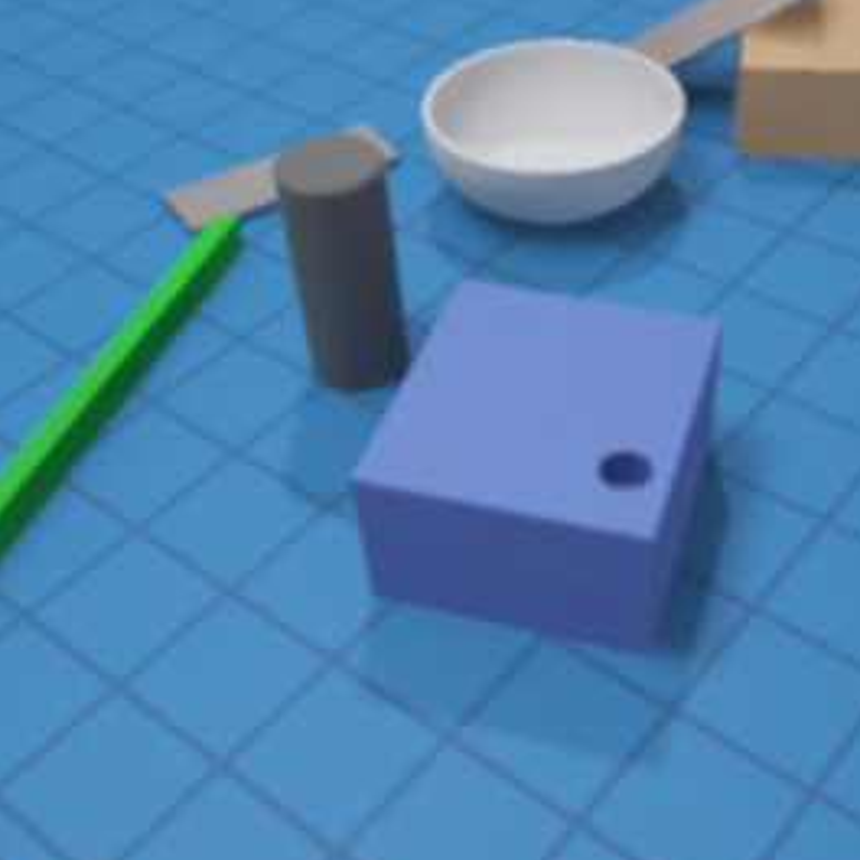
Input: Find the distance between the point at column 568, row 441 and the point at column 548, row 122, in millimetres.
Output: 262 millimetres
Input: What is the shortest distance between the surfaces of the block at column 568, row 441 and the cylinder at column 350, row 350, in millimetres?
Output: 29 millimetres
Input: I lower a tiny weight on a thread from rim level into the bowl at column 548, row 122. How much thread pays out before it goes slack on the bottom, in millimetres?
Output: 36 millimetres
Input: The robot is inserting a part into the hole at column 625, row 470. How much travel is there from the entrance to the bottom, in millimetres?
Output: 13 millimetres
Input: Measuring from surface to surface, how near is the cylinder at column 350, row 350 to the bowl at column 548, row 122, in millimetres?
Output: 67 millimetres
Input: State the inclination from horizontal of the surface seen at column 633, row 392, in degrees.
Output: 0 deg
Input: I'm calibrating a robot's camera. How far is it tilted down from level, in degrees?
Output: 43 deg
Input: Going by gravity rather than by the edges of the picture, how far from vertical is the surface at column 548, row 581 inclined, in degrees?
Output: 0 deg
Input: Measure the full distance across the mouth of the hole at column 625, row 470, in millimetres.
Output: 16 millimetres
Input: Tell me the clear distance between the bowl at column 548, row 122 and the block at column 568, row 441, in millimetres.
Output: 89 millimetres
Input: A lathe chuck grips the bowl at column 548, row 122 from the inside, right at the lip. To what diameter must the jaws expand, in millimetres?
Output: 104 millimetres
